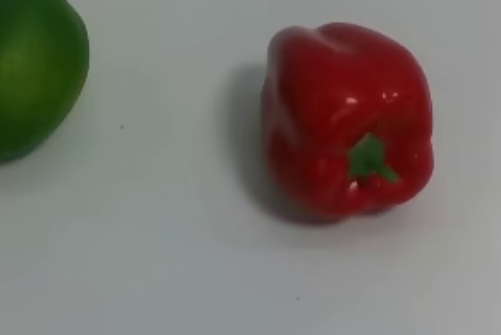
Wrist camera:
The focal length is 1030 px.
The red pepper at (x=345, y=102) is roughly 7.3 cm across.
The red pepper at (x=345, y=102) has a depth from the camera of 41.7 cm.
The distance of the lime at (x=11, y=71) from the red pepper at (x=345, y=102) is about 13.9 cm.
